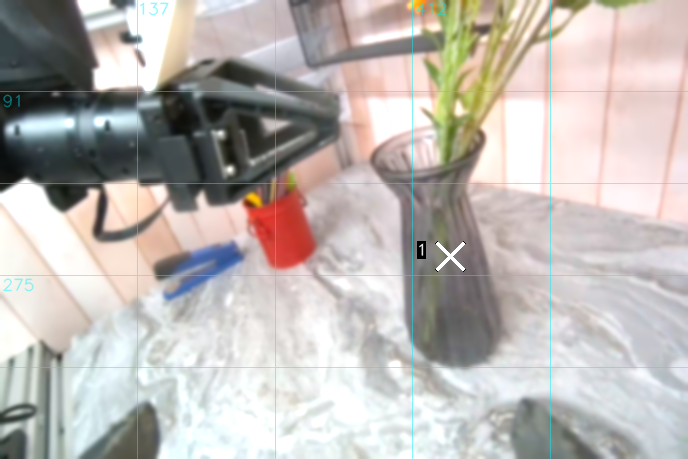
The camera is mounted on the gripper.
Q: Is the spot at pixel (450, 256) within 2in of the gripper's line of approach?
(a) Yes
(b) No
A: b
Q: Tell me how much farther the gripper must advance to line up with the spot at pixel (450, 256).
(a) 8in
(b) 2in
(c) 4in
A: a
